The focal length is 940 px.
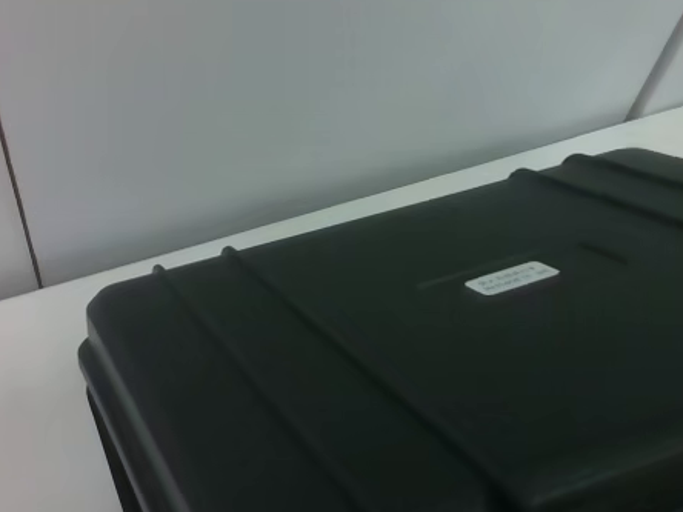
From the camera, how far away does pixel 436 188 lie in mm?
658

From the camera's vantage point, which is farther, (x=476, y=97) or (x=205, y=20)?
(x=476, y=97)

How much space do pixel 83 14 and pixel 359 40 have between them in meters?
0.161

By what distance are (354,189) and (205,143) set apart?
136mm

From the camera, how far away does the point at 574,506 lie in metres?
0.244

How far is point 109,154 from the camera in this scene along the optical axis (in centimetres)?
51.8

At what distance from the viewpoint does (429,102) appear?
1.997ft

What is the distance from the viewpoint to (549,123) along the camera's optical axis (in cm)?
69.2

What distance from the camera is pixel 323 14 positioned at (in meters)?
0.509

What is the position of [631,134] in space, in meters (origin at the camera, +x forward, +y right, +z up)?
(0.720, 0.218, 0.091)

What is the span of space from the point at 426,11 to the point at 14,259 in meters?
0.278

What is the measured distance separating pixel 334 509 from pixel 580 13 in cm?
45.8

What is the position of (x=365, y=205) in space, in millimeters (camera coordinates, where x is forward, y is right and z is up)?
(641, 16, 35)

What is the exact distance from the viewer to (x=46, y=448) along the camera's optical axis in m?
0.482

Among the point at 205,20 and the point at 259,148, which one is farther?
the point at 259,148

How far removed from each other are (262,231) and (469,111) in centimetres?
16.1

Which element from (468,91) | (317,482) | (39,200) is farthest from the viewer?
(468,91)

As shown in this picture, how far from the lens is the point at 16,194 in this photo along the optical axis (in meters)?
0.516

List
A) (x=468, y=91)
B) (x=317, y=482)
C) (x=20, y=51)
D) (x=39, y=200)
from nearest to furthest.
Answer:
(x=317, y=482) < (x=20, y=51) < (x=39, y=200) < (x=468, y=91)

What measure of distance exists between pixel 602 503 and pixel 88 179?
1.196 ft

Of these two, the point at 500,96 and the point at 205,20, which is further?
the point at 500,96

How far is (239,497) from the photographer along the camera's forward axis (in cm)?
24.5

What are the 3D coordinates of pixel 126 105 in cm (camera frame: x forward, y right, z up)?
(49.5, -11.2, 7.9)
